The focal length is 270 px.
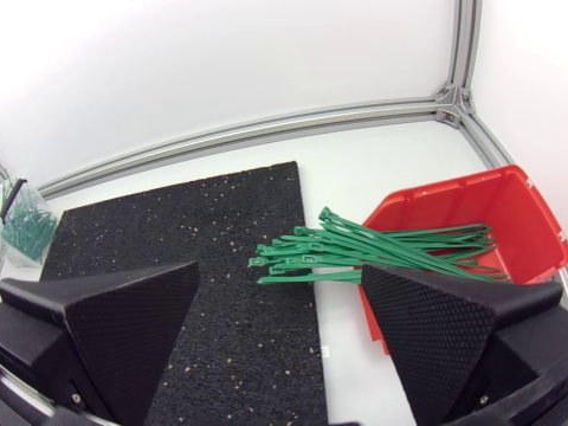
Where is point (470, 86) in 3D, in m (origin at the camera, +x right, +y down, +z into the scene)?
(0.390, -0.257, 0.415)

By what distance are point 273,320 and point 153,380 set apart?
0.26 m

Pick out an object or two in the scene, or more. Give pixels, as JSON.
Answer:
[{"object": "box", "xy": [525, 213]}]

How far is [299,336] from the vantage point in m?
0.29

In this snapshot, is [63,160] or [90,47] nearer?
[90,47]

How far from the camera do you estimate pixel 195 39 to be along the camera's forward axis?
0.38 m

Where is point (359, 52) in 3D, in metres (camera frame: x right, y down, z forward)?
(0.141, -0.296, 0.422)

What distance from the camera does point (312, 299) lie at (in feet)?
1.04

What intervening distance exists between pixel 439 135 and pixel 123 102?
2.167 feet

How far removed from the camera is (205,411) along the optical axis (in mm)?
249

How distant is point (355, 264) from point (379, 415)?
18.6 cm

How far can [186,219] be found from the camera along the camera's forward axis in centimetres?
42.9

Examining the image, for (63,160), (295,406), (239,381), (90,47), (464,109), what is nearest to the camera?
(295,406)

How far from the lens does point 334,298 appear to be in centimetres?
32.4

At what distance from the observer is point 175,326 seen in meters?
0.08

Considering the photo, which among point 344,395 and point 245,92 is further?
point 245,92

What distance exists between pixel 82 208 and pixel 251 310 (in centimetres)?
49.5

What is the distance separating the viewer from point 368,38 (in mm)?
398
